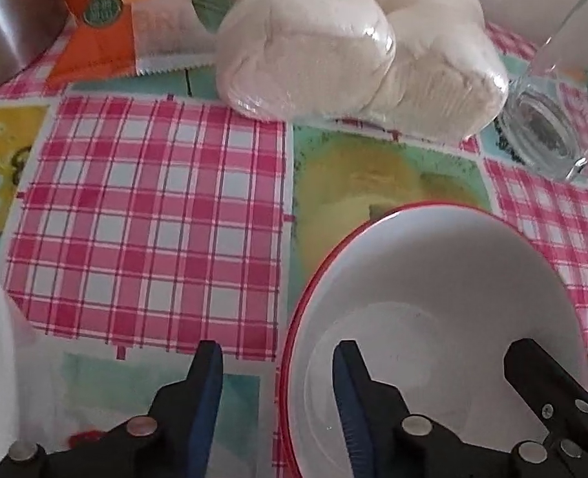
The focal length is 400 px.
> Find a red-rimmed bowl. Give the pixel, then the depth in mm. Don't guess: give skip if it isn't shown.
(437, 259), 139 millimeters
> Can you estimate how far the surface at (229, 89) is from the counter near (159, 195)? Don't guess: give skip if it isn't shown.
57 millimeters
